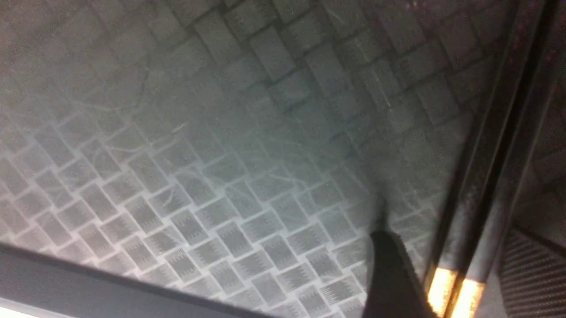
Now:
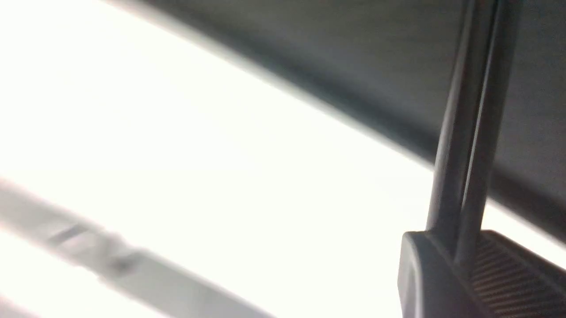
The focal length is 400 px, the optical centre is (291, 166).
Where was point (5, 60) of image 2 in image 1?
out of view
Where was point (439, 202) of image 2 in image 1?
moved
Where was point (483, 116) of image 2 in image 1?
moved
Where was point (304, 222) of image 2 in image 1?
out of view
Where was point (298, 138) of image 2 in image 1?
out of view
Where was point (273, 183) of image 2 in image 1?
out of view
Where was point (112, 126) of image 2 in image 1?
out of view
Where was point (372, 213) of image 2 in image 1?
out of view
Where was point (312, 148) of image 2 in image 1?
out of view
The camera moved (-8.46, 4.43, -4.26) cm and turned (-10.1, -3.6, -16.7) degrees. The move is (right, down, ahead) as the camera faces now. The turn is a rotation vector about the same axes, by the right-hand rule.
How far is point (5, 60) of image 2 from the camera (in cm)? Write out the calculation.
Match in image 1: out of view, so can't triangulate
Estimated depth ≈ 26.4 cm
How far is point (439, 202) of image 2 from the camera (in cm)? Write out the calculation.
Match in image 1: it moved, so can't triangulate
Estimated depth ≈ 11.1 cm
